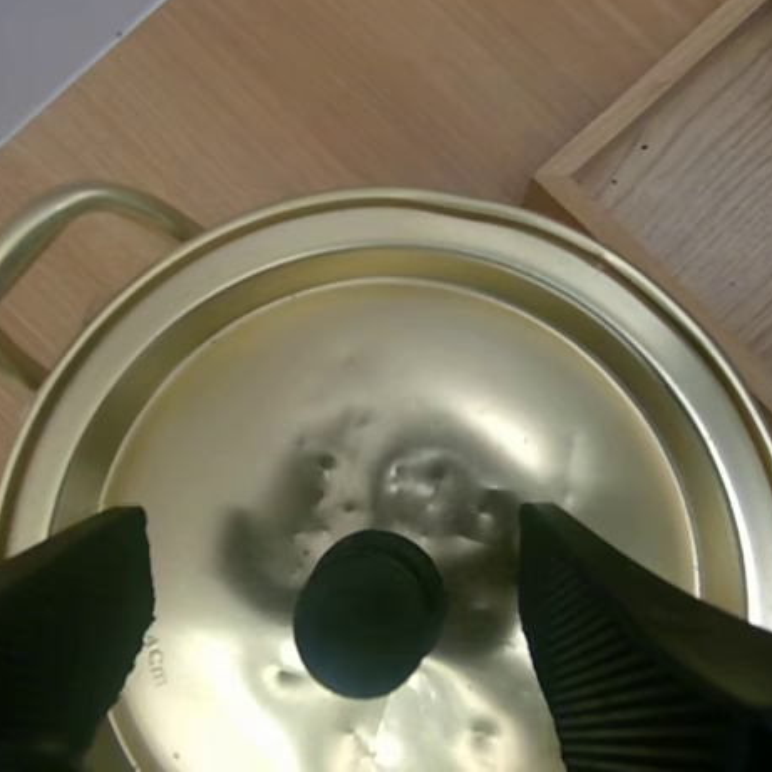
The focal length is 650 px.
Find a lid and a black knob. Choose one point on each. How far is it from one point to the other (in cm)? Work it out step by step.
Lid: at (407, 362), depth ~ 13.8 cm
Black knob: at (369, 613), depth ~ 10.7 cm
Gap across the image ~ 4.2 cm
Depth gap = 13.8 - 10.7 = 3.1 cm
Straight-line distance = sqrt(gap across the image**2 + depth gap**2) = sqrt(4.2**2 + 3.1**2) = 5.2 cm
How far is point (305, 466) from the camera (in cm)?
13.5
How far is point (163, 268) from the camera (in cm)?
14.1
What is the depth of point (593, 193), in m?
0.208
